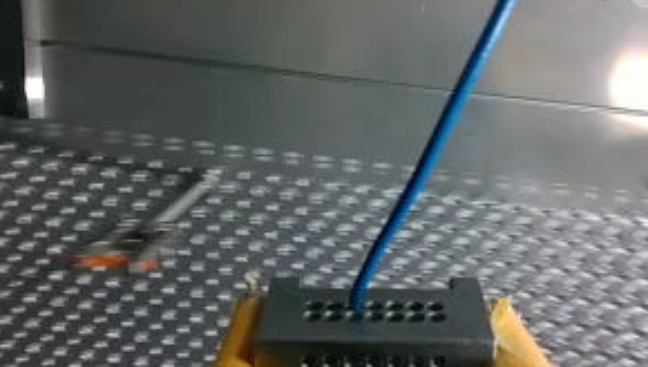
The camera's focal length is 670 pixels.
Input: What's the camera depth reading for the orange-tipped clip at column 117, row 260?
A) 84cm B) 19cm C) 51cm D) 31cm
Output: D
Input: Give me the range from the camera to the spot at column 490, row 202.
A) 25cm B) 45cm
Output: B
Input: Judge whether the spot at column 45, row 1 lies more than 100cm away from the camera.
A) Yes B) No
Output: B
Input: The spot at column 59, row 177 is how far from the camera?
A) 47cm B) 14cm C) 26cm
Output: A
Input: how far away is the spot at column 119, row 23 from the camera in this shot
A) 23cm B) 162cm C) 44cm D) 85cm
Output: C
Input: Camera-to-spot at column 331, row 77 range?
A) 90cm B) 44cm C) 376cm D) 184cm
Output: B
